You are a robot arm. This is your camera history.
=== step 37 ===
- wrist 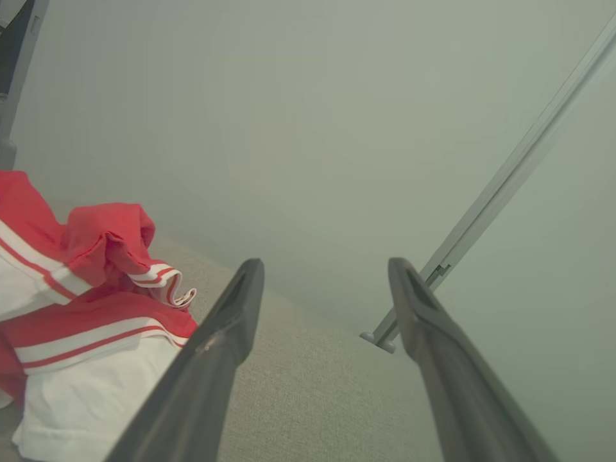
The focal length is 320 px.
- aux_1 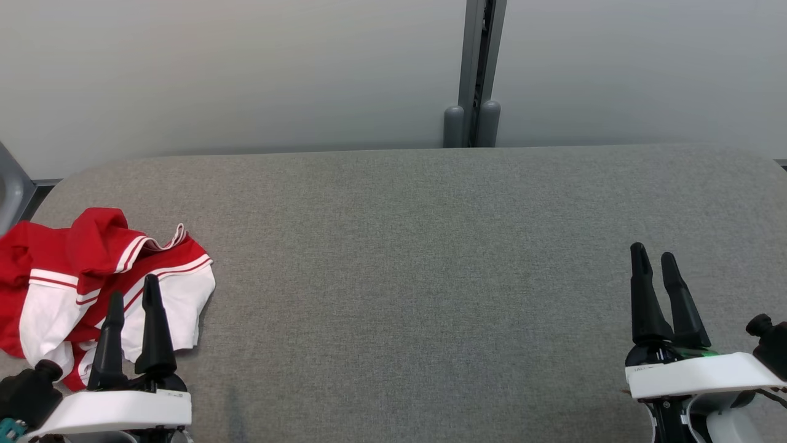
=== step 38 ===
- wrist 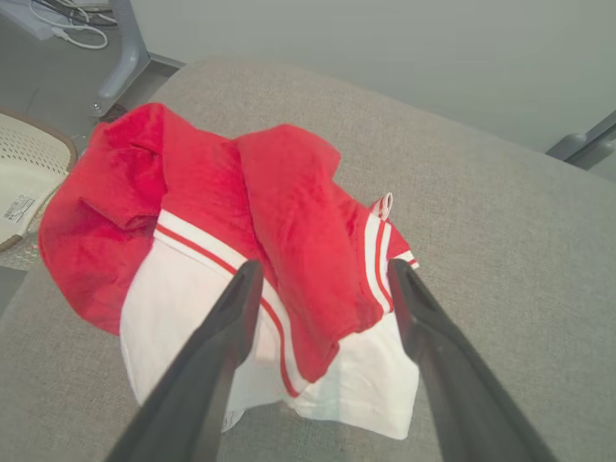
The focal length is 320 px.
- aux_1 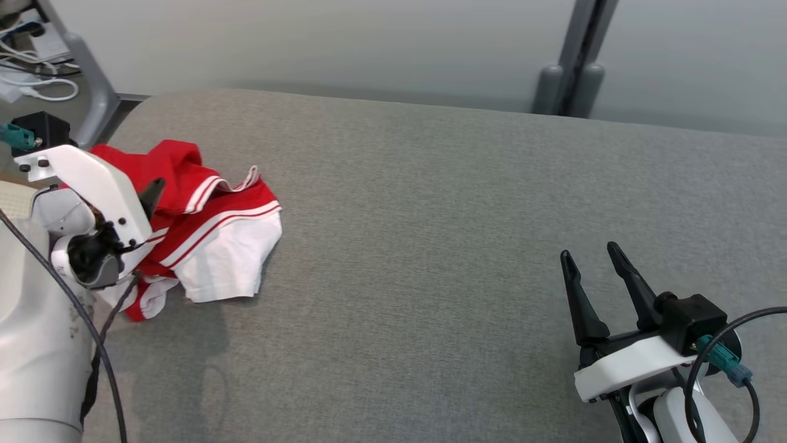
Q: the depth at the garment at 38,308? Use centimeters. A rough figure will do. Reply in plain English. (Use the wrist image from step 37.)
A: By my estimate, the garment at 38,308 is 17cm from the camera.
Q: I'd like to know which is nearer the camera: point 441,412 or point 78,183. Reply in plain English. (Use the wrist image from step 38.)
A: Looking at point 441,412 and point 78,183, the camera sits closer to point 441,412.
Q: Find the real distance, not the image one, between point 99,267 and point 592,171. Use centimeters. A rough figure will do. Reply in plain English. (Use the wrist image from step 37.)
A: Measured in 3D, the distance from point 99,267 to point 592,171 is 90cm.
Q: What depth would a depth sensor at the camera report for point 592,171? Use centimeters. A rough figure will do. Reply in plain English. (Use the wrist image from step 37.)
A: Seen from the camera, point 592,171 lies at a depth of 65cm.
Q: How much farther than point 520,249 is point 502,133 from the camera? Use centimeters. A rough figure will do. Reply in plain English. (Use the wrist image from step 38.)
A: The front-to-back separation from point 520,249 back to point 502,133 is 33cm.
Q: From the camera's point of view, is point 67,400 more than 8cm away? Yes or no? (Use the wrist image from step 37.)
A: Yes.
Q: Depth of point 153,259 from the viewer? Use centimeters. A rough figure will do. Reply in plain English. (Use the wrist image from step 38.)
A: Relative to the camera, point 153,259 sits at a depth of 18cm.
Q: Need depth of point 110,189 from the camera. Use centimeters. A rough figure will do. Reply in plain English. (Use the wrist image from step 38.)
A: The camera sees point 110,189 at a depth of 18cm.
